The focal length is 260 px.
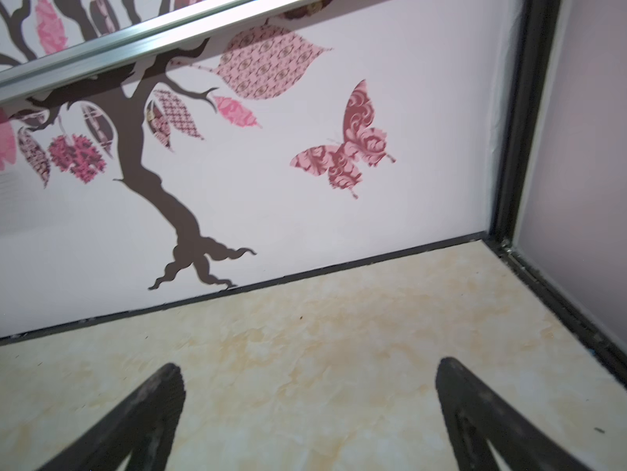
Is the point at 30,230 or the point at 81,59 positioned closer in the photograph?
the point at 81,59

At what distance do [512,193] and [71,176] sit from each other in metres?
0.781

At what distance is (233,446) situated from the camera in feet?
1.080

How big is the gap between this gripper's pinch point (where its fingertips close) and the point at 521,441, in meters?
0.061

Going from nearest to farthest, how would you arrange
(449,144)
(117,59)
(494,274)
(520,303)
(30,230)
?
(117,59) < (520,303) < (494,274) < (449,144) < (30,230)

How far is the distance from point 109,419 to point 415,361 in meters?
0.361

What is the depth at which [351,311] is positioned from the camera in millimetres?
441

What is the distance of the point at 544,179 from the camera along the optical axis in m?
0.418

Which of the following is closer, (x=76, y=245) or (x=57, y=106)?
(x=57, y=106)

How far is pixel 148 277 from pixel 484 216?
0.707 metres

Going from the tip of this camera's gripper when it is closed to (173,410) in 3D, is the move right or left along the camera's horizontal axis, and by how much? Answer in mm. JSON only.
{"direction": "left", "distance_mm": 44}

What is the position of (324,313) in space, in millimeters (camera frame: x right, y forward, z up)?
(17, 450, -122)

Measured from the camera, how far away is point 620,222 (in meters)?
0.323

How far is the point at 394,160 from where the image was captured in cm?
47.7

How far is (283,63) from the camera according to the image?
38.7 cm

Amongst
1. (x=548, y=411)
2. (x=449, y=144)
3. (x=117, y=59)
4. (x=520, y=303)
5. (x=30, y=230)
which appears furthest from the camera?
(x=30, y=230)

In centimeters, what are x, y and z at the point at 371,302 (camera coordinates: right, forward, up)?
(9.6, 44.7, -10.3)

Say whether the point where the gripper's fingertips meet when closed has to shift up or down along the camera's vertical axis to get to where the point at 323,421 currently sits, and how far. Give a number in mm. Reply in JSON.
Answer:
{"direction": "down", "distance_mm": 164}

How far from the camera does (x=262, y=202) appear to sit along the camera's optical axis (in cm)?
50.4

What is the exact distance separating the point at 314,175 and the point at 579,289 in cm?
43.8

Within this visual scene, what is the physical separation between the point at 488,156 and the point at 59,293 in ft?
3.005

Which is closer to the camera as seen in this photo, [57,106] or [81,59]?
[81,59]

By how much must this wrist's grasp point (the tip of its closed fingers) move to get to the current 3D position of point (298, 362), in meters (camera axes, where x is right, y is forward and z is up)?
(-0.020, 0.299, -0.127)

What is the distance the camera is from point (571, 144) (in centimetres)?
36.1

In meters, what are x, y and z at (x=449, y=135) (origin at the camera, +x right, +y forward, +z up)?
(0.238, 0.459, 0.164)

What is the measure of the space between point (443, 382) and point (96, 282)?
0.701 m

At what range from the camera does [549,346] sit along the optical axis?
13.18 inches
